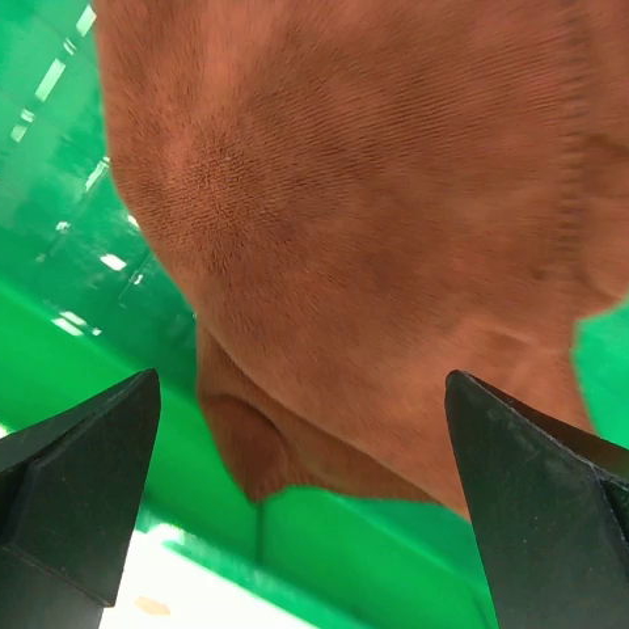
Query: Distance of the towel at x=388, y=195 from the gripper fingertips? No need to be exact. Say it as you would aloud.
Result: Sixty-four millimetres
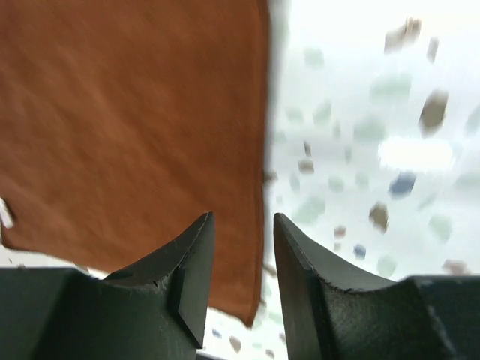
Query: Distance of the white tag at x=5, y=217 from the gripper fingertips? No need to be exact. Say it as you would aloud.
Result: Three hundred eight millimetres
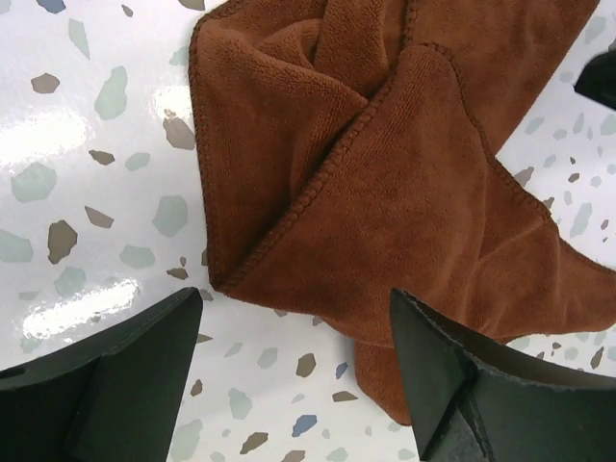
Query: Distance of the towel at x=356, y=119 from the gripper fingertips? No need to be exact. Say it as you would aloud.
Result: Eighty-two millimetres
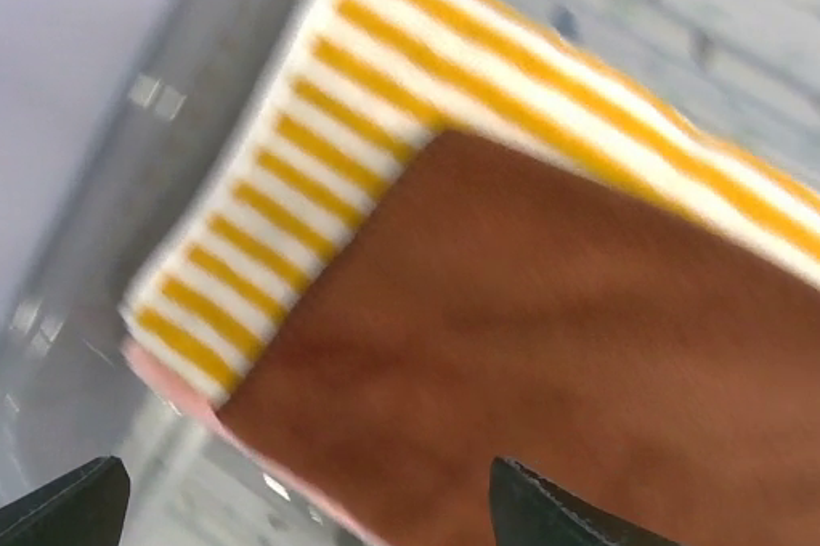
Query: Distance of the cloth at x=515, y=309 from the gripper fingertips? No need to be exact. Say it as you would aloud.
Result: One hundred seven millimetres
